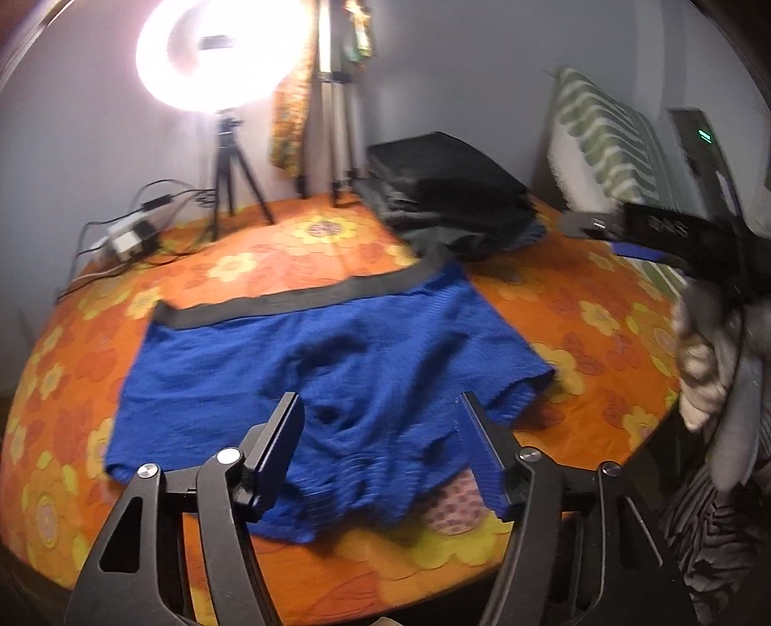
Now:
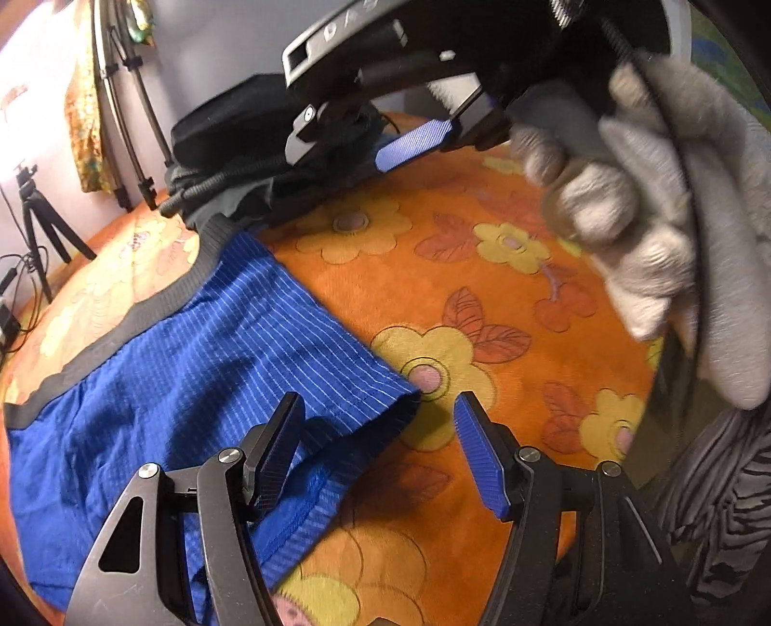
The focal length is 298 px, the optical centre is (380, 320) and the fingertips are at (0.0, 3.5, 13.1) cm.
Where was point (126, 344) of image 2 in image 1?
[355, 300]
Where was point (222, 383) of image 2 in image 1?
[451, 342]
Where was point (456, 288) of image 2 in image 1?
[569, 331]
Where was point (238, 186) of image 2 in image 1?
[448, 226]
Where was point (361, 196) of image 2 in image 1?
[513, 260]
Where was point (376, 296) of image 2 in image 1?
[528, 324]
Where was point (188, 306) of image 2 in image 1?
[409, 293]
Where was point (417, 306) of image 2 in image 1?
[549, 335]
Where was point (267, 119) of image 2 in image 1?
[477, 189]
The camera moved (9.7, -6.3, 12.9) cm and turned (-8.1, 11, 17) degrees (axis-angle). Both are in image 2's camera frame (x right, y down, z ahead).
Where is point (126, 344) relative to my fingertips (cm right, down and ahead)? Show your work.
In image 1: (355, 300)
Lens distortion: too large to triangulate
Depth by eye ≈ 16.2 cm
Right of the camera ≈ -19.2 cm
Down from the camera ≈ 1.8 cm
Offset = (right, down, depth) - fingertips = (-19.2, 1.8, 16.2) - (0.0, 3.5, 13.1) = (-19.2, -1.7, 3.1) cm
Between the fingers? no
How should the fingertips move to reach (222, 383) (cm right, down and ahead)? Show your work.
In image 1: (451, 342)
Lens distortion: too large to triangulate
Depth by eye ≈ 14.1 cm
Right of the camera ≈ -8.5 cm
Down from the camera ≈ 3.4 cm
Offset = (right, down, depth) - fingertips = (-8.5, 3.4, 14.1) - (0.0, 3.5, 13.1) = (-8.5, -0.1, 1.0) cm
Between the fingers? no
